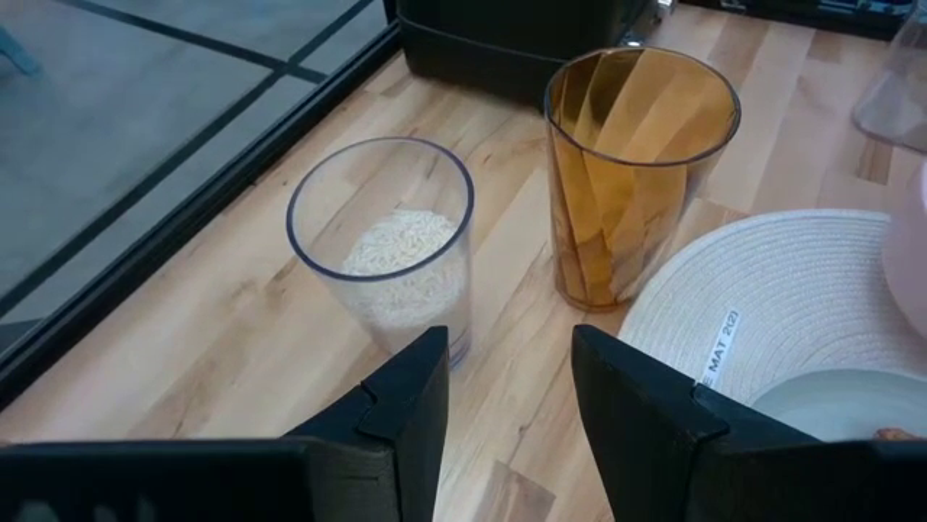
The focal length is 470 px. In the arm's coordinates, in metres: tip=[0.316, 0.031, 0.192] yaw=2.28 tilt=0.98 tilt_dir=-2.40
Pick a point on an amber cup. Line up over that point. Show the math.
Amber cup: pixel (642, 106)
Where the gripper would land: (504, 502)
Error right in the image ≈ 0.086 m
Error up in the image ≈ 0.180 m
Image right, in the arm's axes = (cos(yaw), sin(yaw)) = (cos(2.28), sin(2.28)) = (-0.651, 0.759)
Image up, in the arm's axes = (-sin(yaw), cos(yaw)) = (-0.759, -0.651)
Move = error right × image right + error up × image up = 0.086 × (-0.651, 0.759) + 0.180 × (-0.759, -0.651) = (-0.193, -0.052) m
Goal = tip + move = (0.316, 0.031) + (-0.193, -0.052) = (0.123, -0.021) m
Distance to move = √((-0.193)² + (-0.052)²) = 0.200 m
Lined up already (within 0.02 m)? 0.200 ≥ 0.02, so no
